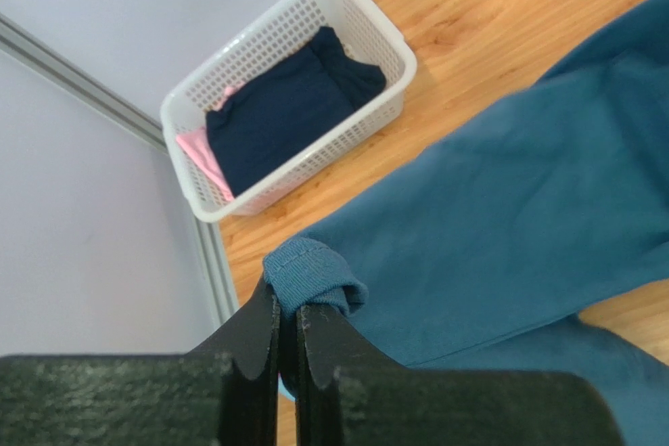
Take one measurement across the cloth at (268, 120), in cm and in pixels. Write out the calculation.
Real span ≈ 25.3 cm
Opposite edges: (216, 159), (351, 60)
Apparent span = √((351 - 216)² + (159 - 60)²) = 167 px
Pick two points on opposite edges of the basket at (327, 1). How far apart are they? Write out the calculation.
Real span ≈ 35.6 cm
Opposite edges: (178, 180), (388, 20)
Apparent span = √((388 - 178)² + (180 - 20)²) = 264 px
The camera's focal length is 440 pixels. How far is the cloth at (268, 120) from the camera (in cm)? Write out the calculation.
Distance from the camera = focal length × real span / apparent span = 440 × 25.3 / 167 = 66.7 cm
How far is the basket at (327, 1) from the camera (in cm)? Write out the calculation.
Distance from the camera = focal length × real span / apparent span = 440 × 35.6 / 264 = 59.3 cm
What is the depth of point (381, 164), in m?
0.612
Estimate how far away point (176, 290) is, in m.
0.666
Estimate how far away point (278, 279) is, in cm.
11.5
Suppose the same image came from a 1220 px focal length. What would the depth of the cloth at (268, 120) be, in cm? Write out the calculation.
Distance from the camera = focal length × real span / apparent span = 1220 × 25.3 / 167 = 184.8 cm
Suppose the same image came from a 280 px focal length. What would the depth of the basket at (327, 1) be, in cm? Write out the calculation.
Distance from the camera = focal length × real span / apparent span = 280 × 35.6 / 264 = 37.8 cm
